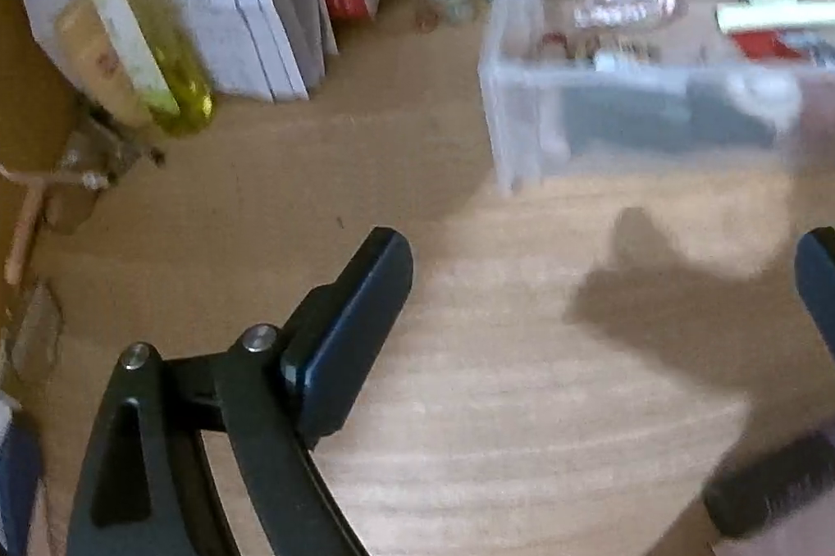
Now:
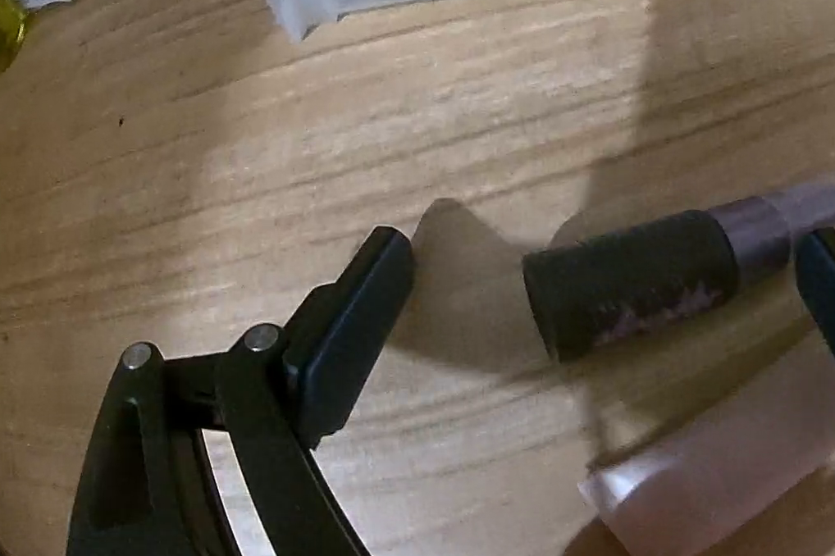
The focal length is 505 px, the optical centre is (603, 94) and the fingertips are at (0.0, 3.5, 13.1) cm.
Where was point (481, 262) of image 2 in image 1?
[641, 366]
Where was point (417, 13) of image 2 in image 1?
[600, 186]
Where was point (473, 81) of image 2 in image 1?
[640, 244]
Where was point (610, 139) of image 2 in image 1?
[733, 293]
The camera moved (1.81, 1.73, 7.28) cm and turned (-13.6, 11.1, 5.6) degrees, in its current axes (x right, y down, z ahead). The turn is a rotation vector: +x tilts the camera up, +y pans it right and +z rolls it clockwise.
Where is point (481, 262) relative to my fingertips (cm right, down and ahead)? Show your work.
Match in image 1: (641, 366)
Lens distortion: too large to triangulate
Depth ≈ 12.2 cm
Right of the camera ≈ -3.2 cm
Down from the camera ≈ 4.3 cm
Offset = (right, down, depth) − fingertips = (-3.2, 4.3, 12.2) − (0.0, 3.5, 13.1) = (-3.2, 0.8, -0.9) cm
Between the fingers? maybe
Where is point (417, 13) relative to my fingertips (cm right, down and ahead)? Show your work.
Match in image 1: (600, 186)
Lens distortion: too large to triangulate
Depth ≈ 16.2 cm
Right of the camera ≈ -6.3 cm
Down from the camera ≈ -2.7 cm
Offset = (right, down, depth) − fingertips = (-6.3, -2.7, 16.2) − (0.0, 3.5, 13.1) = (-6.3, -6.2, 3.1) cm
Between the fingers? no
